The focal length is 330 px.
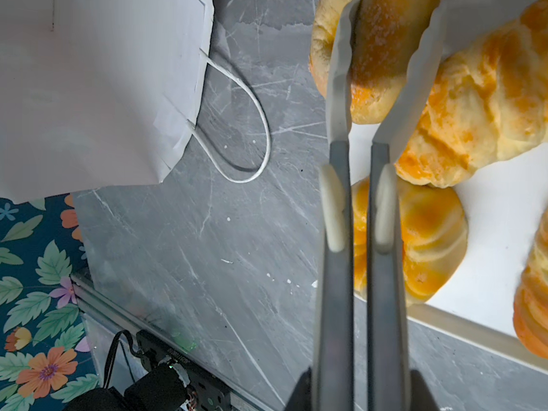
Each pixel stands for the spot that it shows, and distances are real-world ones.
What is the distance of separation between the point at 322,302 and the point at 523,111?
124 mm

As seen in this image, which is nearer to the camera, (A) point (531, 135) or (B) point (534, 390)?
(A) point (531, 135)

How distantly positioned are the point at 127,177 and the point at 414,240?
0.298m

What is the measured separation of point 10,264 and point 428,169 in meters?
0.730

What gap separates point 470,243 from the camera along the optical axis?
0.200 m

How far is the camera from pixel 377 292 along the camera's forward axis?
76mm

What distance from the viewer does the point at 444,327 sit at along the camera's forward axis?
0.740 ft

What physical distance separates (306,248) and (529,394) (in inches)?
8.07

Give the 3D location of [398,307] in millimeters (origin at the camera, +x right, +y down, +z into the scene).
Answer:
(29, 22, 73)

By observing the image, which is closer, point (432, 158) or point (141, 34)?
point (432, 158)

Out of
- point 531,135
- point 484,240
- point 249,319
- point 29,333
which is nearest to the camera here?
point 531,135

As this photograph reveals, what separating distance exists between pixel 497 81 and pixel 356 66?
0.065 m

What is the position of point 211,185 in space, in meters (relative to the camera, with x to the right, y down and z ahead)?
(-0.060, -0.021, 0.379)

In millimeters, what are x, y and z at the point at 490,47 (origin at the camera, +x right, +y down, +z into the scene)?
(100, -69, 133)

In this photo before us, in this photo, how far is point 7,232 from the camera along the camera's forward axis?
2.189 ft

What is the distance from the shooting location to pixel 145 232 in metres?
0.506

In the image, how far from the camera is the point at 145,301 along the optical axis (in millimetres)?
577

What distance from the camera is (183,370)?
0.538m

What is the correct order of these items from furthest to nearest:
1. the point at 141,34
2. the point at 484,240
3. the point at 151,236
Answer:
the point at 151,236, the point at 141,34, the point at 484,240

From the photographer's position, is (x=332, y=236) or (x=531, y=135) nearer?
(x=332, y=236)

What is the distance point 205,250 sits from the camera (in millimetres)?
424

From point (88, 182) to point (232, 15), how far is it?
187 mm

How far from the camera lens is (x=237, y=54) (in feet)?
0.982
